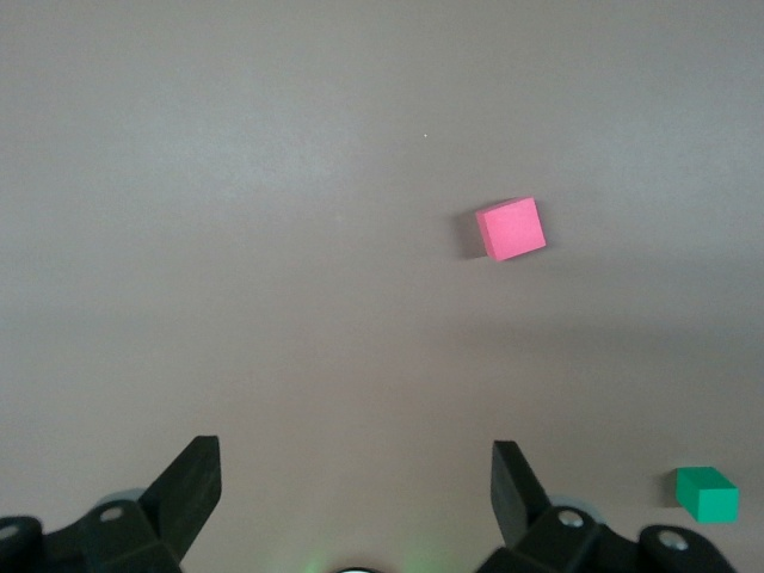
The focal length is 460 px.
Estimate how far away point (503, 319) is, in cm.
61.1
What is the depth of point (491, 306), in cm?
60.9
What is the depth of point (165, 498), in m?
0.115
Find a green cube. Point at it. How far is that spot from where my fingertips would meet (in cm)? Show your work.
Where the fingertips would meet: at (356, 466), depth ≈ 16.4 cm
Green cube: at (707, 494), depth ≈ 59.7 cm
Ahead = object depth - fingertip depth = 59.7 - 16.4 = 43.3 cm
Right of the fingertips ≈ 42.9 cm
Down from the fingertips ≈ 20.2 cm
Straight-line distance = √(ahead² + right² + down²) = √(43.3² + 42.9² + 20.2²) = 64.2 cm
